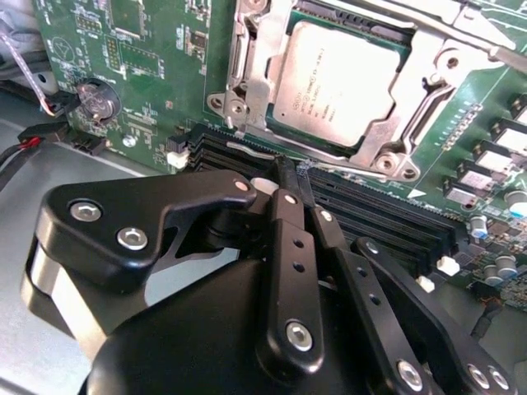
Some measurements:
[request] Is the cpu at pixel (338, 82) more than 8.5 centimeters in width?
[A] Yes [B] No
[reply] B
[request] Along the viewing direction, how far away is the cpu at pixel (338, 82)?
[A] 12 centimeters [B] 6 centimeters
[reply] A
